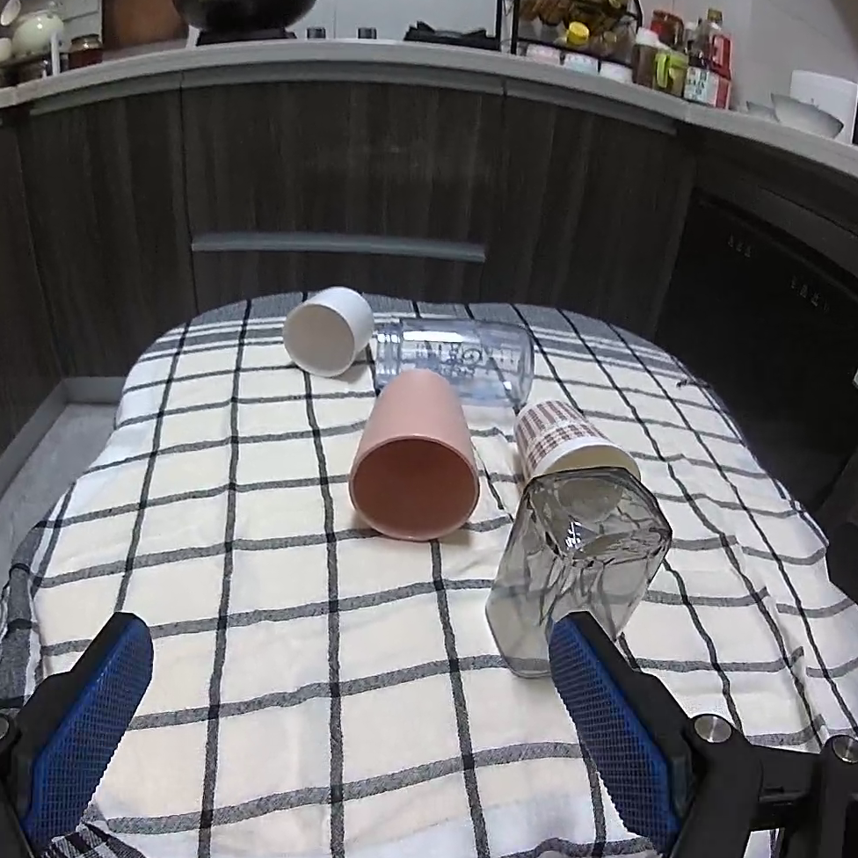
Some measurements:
Input: Ignore everything else; how wide is the pink cup located at x=412, y=483? Report lengths in meters. Round it. Answer in a sentence.
Output: Edge to edge, the pink cup located at x=412, y=483 spans 0.06m.
Input: how wide would u say the small white cup located at x=330, y=328 is
Report lengths in meters. Round it. Answer in a sentence.
Output: Side to side, the width of the small white cup located at x=330, y=328 is about 0.07m.
Input: Depth to the pink cup located at x=412, y=483, please. Report lengths in meters. Round it. Answer in a sentence.
Output: From where the picture was taken, the pink cup located at x=412, y=483 is about 0.32m away.
Input: Distance of the small white cup located at x=330, y=328 from the lens? Report lengths in meters. Round it. Answer in a sentence.
Output: The depth of the small white cup located at x=330, y=328 is 0.44m.
